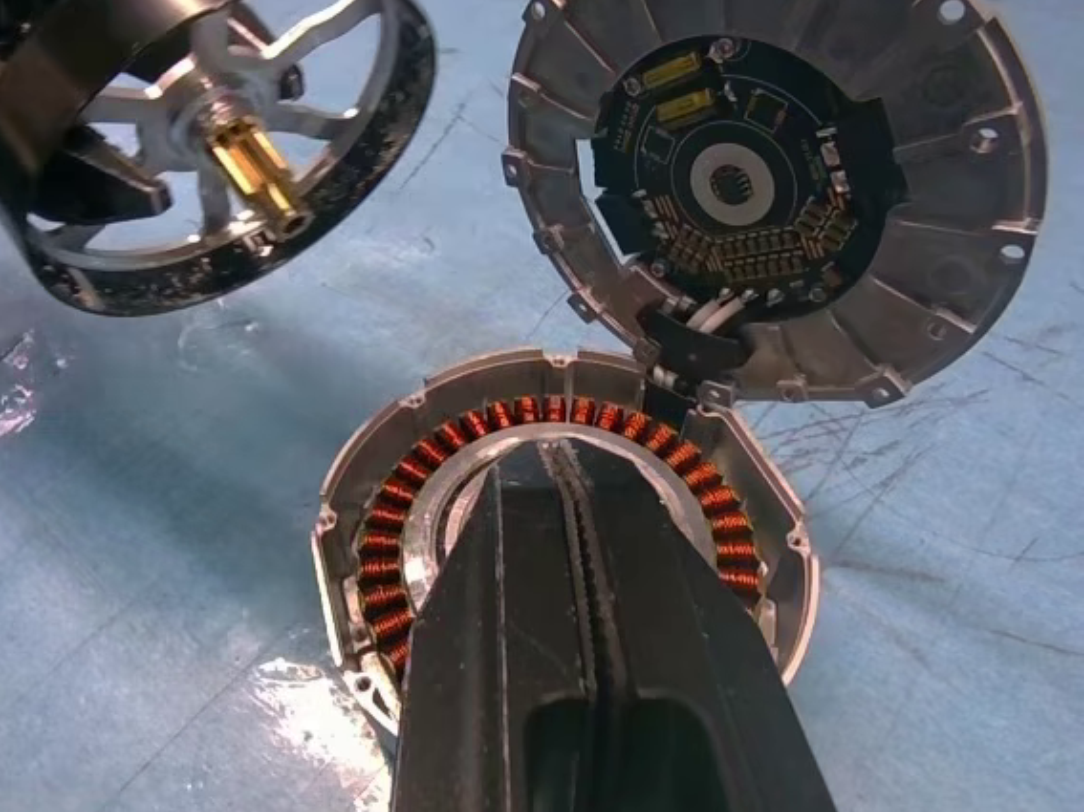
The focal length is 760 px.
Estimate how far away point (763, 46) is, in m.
0.110
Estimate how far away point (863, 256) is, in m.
0.120
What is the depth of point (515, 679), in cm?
6.0
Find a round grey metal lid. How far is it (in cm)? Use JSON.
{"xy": [805, 115], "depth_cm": 11.2}
